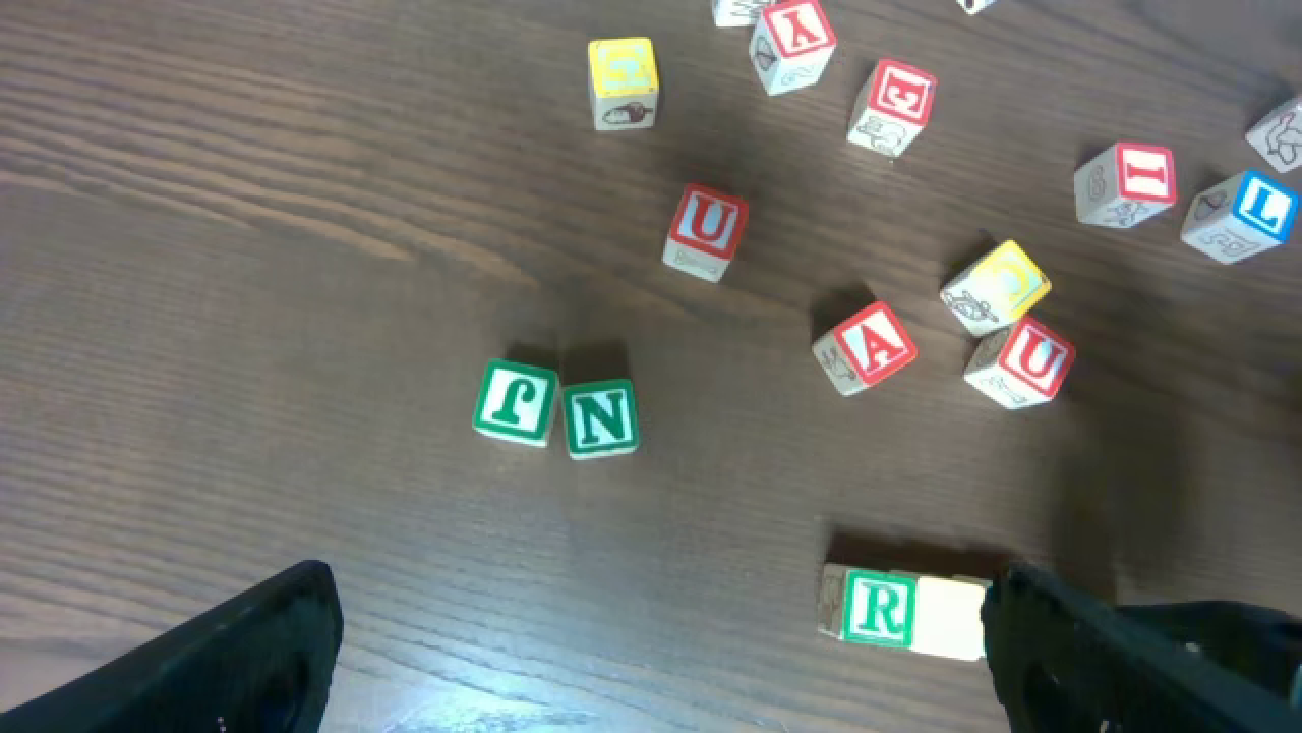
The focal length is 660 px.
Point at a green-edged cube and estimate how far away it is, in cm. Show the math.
Location: (865, 599)
Edge pixels: (821, 600), (914, 612)
Size in the image = sqrt((914 - 821)^2 + (612 - 600)^2) = 94 px
Actual size: about 3.8 cm
Depth = focal length * actual size / size in the image = 660 * 3.8 / 94 = 26.7 cm
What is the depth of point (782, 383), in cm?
31.5
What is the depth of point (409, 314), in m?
0.306
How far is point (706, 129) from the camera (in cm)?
33.9
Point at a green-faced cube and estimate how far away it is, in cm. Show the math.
Location: (517, 389)
Edge pixels: (508, 441), (525, 365)
Size in the image = sqrt((525 - 508)^2 + (441 - 365)^2) = 78 px
Actual size: about 3.2 cm
Depth = focal length * actual size / size in the image = 660 * 3.2 / 78 = 27.1 cm
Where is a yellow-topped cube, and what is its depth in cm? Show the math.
Location: (621, 70)
Edge pixels: (590, 85), (657, 82)
Size in the image = sqrt((657 - 590)^2 + (85 - 82)^2) = 67 px
Actual size: about 3.1 cm
Depth = focal length * actual size / size in the image = 660 * 3.1 / 67 = 30.5 cm
